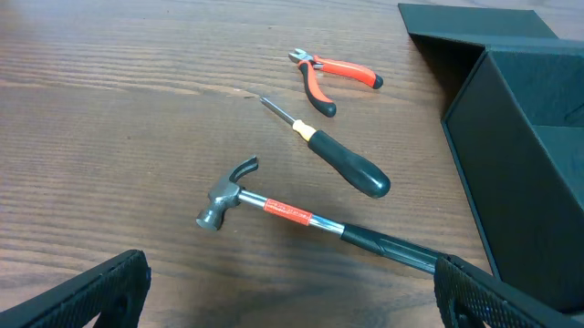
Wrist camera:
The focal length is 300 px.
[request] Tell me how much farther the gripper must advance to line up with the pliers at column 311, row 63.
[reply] 26.7 centimeters
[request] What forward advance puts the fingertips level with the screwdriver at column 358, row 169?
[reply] 13.5 centimeters
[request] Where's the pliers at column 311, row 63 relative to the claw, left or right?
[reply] Right
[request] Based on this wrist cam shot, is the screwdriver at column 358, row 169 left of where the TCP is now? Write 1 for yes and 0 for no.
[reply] 0
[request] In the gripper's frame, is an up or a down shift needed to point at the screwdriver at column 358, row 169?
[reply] Down
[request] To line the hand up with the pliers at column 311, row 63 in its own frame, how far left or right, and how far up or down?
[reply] Right 1.9 centimeters and up 3.0 centimeters
